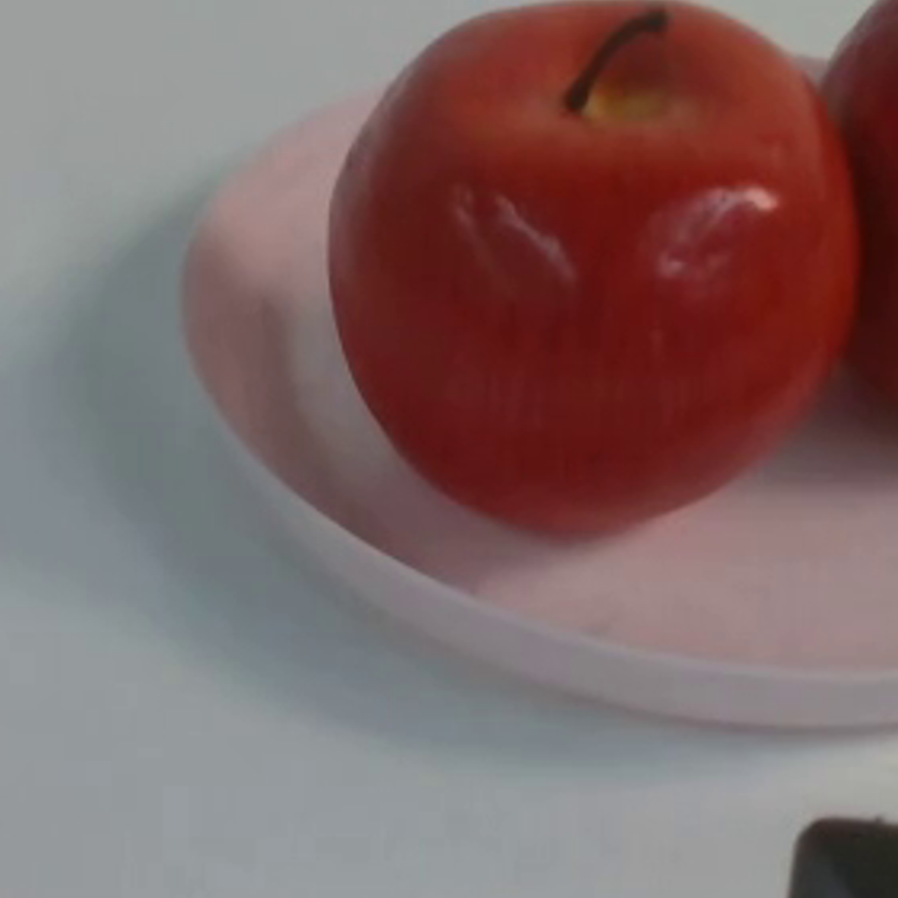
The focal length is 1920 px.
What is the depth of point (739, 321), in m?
0.270
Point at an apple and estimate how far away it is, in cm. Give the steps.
Position in the image: (592, 244)
Endpoints: (592, 1), (592, 532)
Size in pixels = 532 - 1 = 531 px
Real size: about 7.9 cm
Distance = focal length * real size / size in pixels = 1920 * 7.9 / 531 = 28.6 cm
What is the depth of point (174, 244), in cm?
38.3
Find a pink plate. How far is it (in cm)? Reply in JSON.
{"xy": [886, 576], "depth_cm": 30.7}
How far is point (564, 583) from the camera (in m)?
0.307
